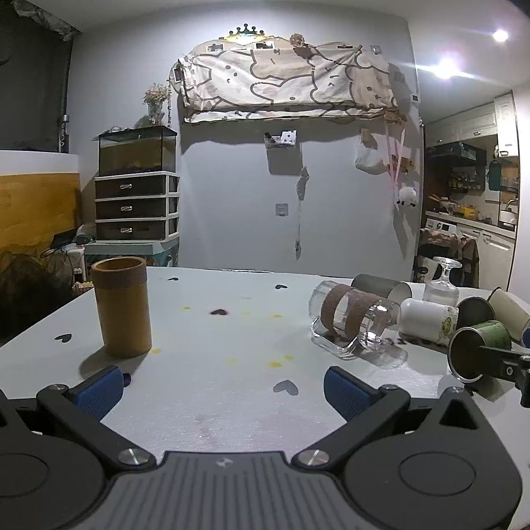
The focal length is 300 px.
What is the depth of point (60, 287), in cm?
91.2
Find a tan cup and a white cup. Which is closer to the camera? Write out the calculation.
Tan cup: pixel (118, 278), depth: about 34.1 cm
White cup: pixel (429, 321), depth: about 38.6 cm
Depths: 34.1 < 38.6
Answer: tan cup
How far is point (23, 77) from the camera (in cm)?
85.0
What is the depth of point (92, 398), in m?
0.108
